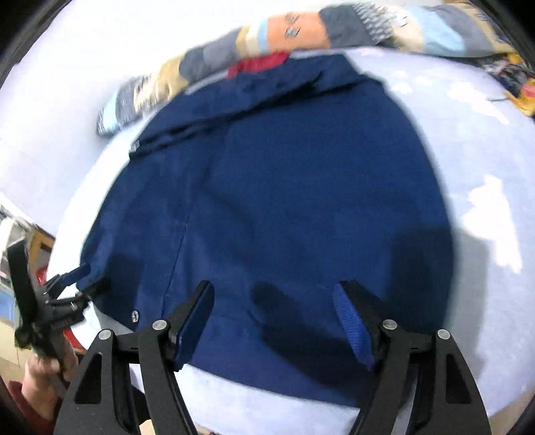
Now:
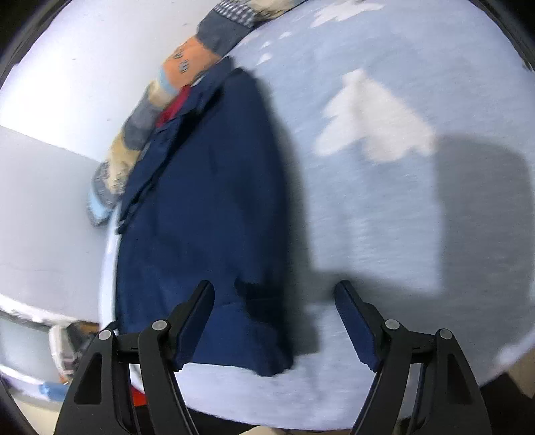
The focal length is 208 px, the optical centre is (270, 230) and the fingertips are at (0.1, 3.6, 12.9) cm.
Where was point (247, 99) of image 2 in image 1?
[393, 117]
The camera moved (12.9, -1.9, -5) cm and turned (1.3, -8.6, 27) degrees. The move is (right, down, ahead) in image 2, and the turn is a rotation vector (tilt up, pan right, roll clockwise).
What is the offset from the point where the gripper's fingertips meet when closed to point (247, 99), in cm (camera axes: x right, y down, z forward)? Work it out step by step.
Same point in image 1: (393, 117)
Lens distortion: too large to triangulate
Depth by eye: about 21.8 cm
Right of the camera: about -2.8 cm
Down from the camera: about -16.0 cm
From the fingertips = (right, down, depth) - fingertips = (-2.8, -16.0, 21.8) - (0.1, 3.6, 12.9) = (-2.9, -19.6, 8.9) cm
Between the fingers? no
